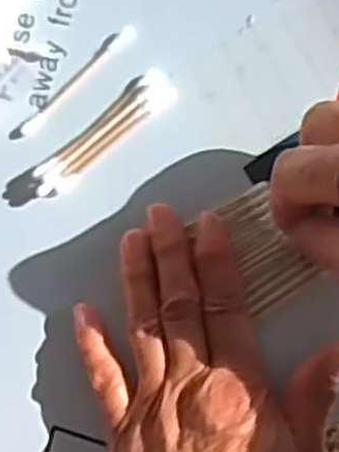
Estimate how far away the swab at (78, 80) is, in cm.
38.8
